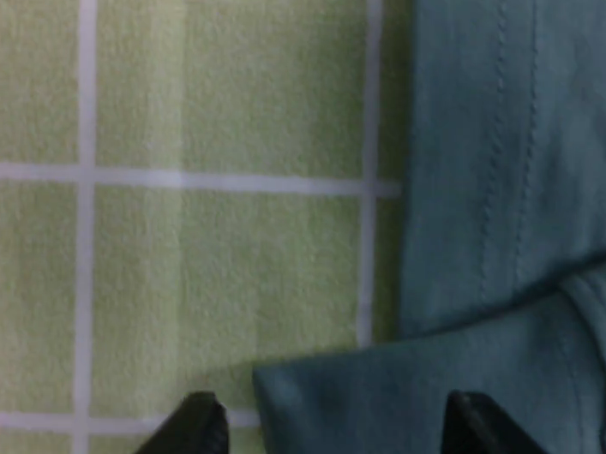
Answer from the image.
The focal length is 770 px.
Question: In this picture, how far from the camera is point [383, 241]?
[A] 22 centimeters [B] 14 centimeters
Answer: B

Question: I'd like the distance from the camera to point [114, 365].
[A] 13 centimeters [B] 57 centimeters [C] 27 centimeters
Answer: A

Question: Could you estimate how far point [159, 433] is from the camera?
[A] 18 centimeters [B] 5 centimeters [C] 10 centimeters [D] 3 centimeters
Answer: C

